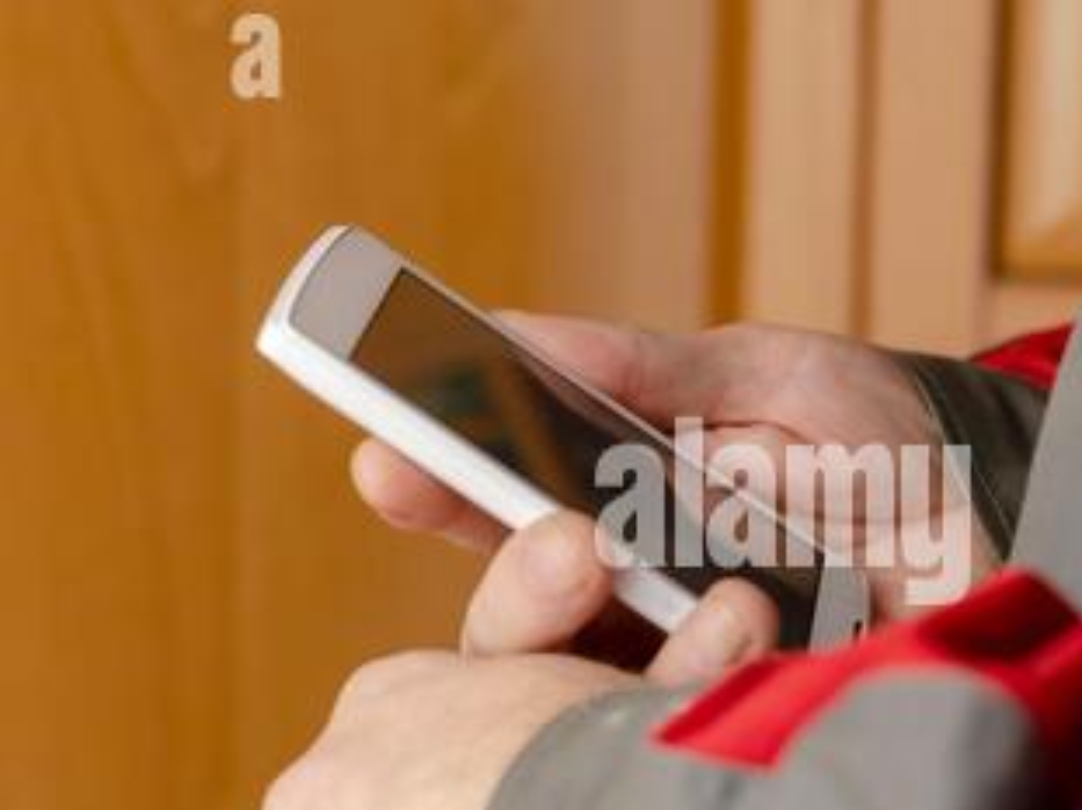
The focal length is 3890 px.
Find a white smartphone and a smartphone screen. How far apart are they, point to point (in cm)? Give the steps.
White smartphone: at (516, 429), depth ≈ 70.9 cm
Smartphone screen: at (558, 436), depth ≈ 71.7 cm
Offset across the image ≈ 0.7 cm
Depth offset = 71.7 - 70.9 = 0.8 cm
Total distance = √(offset across the image² + depth offset²) = √(0.7² + 0.8²) = 1.1 cm
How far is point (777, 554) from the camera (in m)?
0.738
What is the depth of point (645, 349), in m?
0.797
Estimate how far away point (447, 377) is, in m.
0.719
